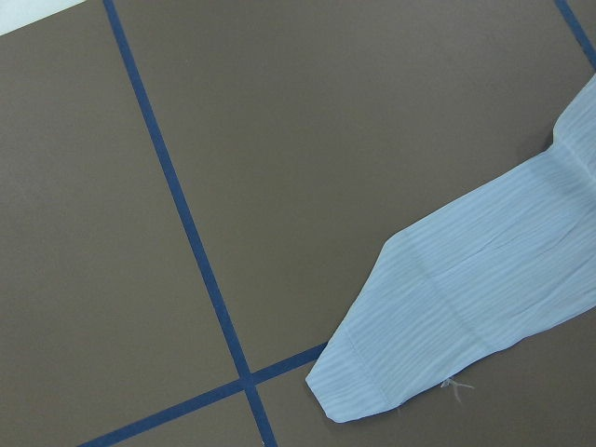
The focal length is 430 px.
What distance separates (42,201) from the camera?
397mm

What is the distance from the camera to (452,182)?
38.3 cm

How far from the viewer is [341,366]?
0.354 meters

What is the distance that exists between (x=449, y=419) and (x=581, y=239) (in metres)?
0.188

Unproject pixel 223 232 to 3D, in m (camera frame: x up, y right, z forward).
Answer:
(-0.006, -0.066, 0.385)

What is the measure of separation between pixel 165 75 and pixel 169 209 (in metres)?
0.131

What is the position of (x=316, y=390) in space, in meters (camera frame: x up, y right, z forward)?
(-0.135, 0.015, 0.354)

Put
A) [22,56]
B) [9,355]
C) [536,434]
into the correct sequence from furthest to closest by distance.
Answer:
[22,56] → [9,355] → [536,434]

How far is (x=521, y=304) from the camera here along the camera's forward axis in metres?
0.361

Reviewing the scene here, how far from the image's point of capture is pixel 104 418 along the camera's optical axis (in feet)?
1.190

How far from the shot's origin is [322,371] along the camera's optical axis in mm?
354

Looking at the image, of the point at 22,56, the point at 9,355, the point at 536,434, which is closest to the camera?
the point at 536,434

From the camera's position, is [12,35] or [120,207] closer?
[120,207]

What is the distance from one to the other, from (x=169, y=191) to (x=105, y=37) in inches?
6.74

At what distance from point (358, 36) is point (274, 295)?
25.4cm

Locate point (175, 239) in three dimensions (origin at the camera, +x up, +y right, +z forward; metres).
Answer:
(-0.012, -0.109, 0.385)

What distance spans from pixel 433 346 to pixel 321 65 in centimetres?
27.1

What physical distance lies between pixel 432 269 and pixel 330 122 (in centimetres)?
16.0

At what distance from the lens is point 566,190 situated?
374 millimetres

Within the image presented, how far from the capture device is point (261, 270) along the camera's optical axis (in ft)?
1.240

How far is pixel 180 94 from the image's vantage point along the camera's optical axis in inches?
16.10

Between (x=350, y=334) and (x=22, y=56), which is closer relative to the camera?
(x=350, y=334)

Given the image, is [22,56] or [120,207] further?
[22,56]
